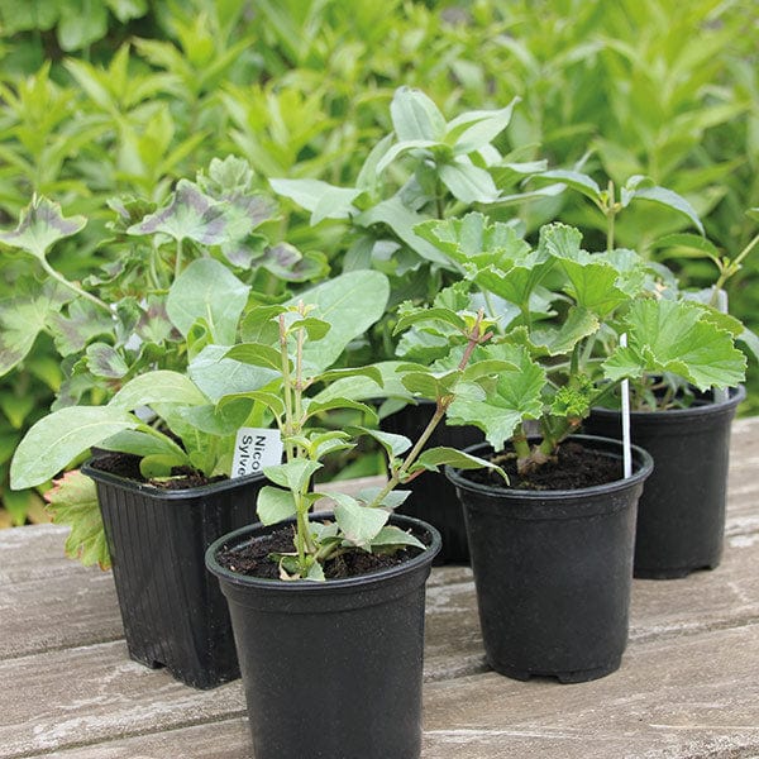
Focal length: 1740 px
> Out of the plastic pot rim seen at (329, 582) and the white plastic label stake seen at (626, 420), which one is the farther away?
The white plastic label stake
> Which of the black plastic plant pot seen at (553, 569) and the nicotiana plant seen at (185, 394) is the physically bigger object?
The nicotiana plant
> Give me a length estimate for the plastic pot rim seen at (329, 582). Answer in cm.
Approx. 8.8 cm
